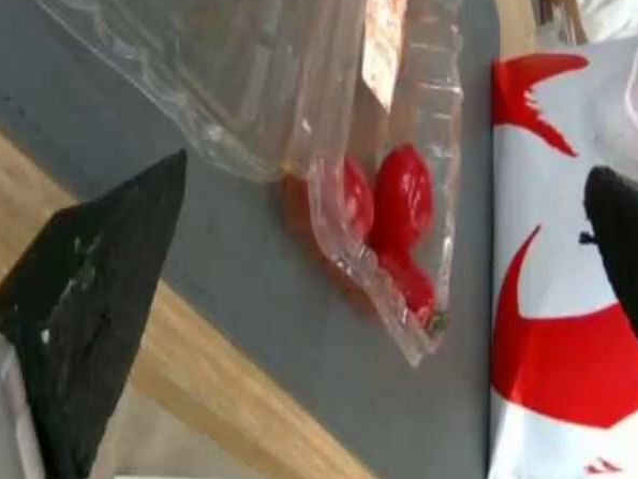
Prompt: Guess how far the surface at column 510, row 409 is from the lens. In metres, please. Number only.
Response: 0.355

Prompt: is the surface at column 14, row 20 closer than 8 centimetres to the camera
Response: No.

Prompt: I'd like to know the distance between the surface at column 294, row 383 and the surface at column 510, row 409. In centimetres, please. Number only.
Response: 23.1

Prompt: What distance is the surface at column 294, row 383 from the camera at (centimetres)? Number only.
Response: 17.8

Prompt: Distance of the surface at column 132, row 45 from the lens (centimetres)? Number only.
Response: 12.7

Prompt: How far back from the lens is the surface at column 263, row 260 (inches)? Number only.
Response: 6.6

